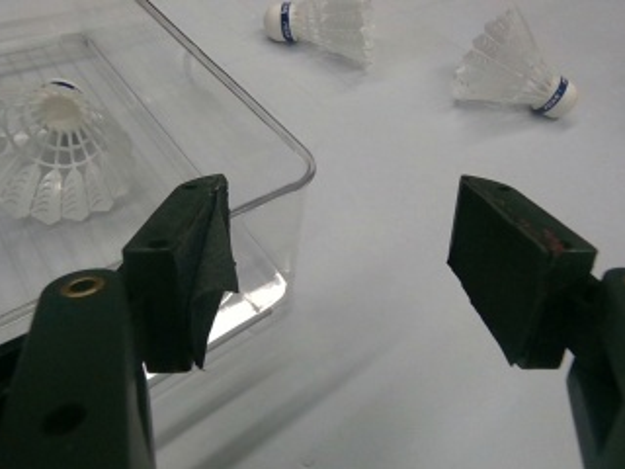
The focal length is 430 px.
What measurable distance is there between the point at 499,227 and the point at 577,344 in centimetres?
2.7

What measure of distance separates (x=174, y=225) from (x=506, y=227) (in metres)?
0.07

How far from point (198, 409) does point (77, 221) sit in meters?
0.15

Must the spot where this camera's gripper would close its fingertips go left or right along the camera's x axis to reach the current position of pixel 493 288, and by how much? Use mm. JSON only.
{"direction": "right", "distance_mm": 33}

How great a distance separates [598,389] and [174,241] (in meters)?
0.08

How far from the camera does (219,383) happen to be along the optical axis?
0.733 feet

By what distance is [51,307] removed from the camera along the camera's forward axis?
2.68 inches

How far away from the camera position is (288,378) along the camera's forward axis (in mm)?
230

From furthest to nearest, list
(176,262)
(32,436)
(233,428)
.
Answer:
(233,428)
(176,262)
(32,436)

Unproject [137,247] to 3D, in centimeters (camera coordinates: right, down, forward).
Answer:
(-3.2, 0.2, 7.7)

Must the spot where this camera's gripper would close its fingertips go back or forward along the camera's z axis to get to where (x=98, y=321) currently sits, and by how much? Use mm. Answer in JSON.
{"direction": "back", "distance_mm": 42}

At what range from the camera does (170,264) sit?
0.08 meters

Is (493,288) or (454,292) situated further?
(454,292)

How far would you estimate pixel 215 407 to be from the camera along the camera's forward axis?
215mm

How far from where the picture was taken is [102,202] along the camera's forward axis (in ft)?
0.92

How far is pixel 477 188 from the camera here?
0.324 feet

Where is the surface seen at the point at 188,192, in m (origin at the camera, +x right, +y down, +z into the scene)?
(-0.029, -0.010, 0.101)

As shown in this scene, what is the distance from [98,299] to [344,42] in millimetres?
416

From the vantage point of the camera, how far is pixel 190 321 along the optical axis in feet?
0.27

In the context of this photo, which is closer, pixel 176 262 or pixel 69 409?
pixel 69 409

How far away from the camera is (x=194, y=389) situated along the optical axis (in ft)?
0.72

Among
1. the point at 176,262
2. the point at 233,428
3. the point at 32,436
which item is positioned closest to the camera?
the point at 32,436

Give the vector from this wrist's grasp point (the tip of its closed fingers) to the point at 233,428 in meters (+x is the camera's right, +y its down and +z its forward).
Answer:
(-0.046, 0.100, 0.101)

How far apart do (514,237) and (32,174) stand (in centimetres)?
28.7

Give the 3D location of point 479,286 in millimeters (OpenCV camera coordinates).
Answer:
(39, 12, 98)

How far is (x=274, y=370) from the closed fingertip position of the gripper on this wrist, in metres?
0.15
